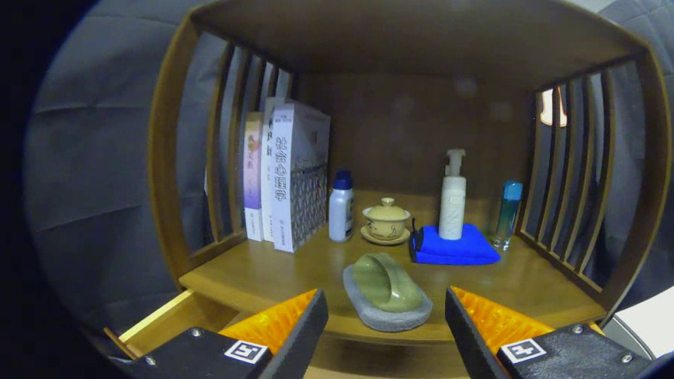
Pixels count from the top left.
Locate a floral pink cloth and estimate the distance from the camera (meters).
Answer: Not in this picture.
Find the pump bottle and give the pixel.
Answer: (453, 196)
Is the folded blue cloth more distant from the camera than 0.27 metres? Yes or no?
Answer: Yes.
